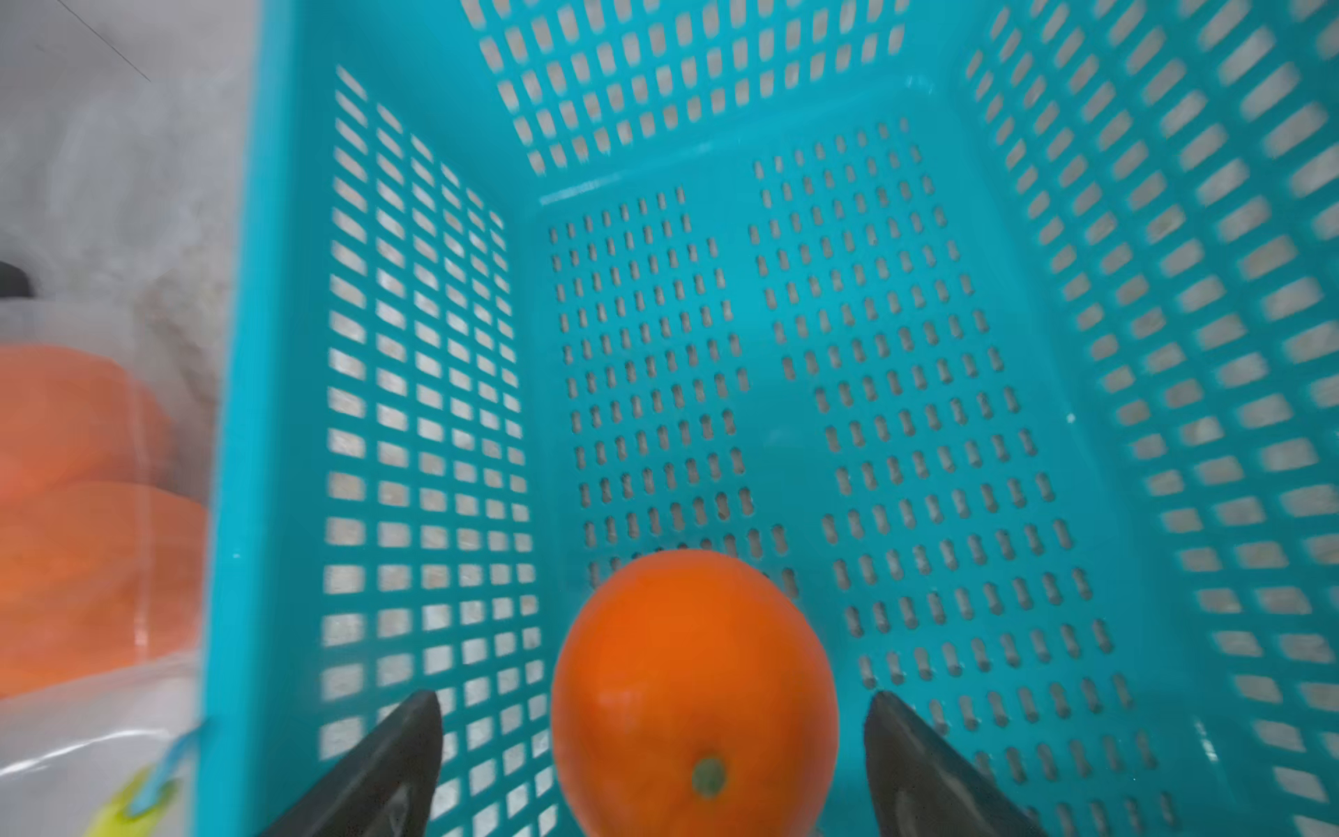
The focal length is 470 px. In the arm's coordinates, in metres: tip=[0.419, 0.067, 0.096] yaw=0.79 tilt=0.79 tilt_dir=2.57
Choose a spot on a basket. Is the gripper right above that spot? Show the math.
Basket: pixel (238, 361)
Spot straight below the gripper: (658, 700)
Offset right in the image ≈ -0.093 m
Offset up in the image ≈ 0.065 m
Image right, in the arm's axes = (cos(yaw), sin(yaw)) = (cos(0.79), sin(0.79)) = (0.704, 0.710)
Image up, in the arm's axes = (-sin(yaw), cos(yaw)) = (-0.710, 0.704)
Move = offset right × image right + offset up × image up = -0.093 × (0.704, 0.710) + 0.065 × (-0.710, 0.704) = (-0.112, -0.020) m
Target = tip + move = (0.419, 0.067) + (-0.112, -0.020) = (0.307, 0.047) m
Distance to move = √((-0.112)² + (-0.020)²) = 0.114 m
Lined up (within 0.02 m)? 0.114 ≥ 0.02, so no
